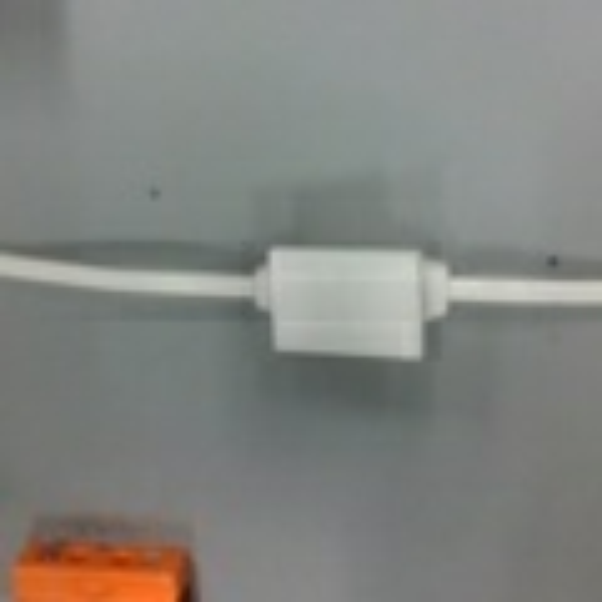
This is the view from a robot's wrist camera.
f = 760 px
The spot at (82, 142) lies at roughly 23.3 cm from the camera.
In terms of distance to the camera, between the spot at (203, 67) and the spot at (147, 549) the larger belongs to the spot at (147, 549).
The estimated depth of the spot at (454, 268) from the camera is 23.3 cm.
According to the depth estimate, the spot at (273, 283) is 21.6 cm from the camera.
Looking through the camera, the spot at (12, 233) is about 24.2 cm away.
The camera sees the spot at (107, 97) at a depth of 22.9 cm.
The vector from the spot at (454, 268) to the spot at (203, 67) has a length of 9.5 cm.
